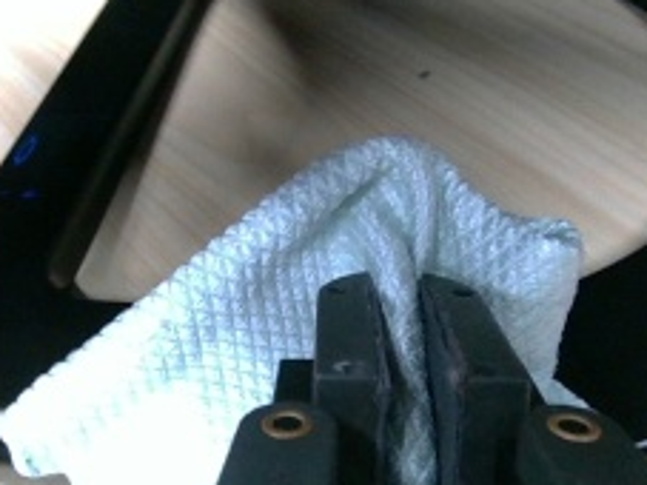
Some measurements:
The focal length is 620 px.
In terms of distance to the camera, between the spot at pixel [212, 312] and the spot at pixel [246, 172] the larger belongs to the spot at pixel [246, 172].
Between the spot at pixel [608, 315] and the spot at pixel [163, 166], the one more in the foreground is the spot at pixel [608, 315].
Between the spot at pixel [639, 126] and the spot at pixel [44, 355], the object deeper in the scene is the spot at pixel [639, 126].
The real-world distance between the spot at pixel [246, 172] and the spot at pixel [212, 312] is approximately 8 cm.
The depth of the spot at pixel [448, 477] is 7 cm.
